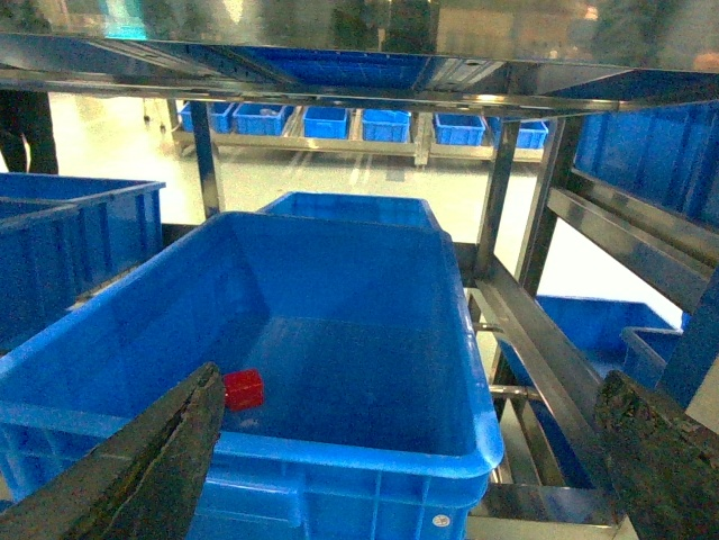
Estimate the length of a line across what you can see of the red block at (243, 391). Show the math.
True span ≈ 4.1 cm
Endpoints: (239, 371), (247, 407)
Apparent span = √((247 - 239)² + (407 - 371)²) = 37 px
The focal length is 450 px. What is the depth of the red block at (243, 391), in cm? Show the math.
Distance from the camera = focal length × true span / apparent span = 450 × 4.1 / 37 = 49.9 cm
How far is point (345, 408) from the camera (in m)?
0.53
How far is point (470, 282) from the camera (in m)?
1.02
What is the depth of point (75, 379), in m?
0.35
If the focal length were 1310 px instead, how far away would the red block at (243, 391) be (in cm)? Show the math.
Distance from the camera = focal length × true span / apparent span = 1310 × 4.1 / 37 = 145.2 cm
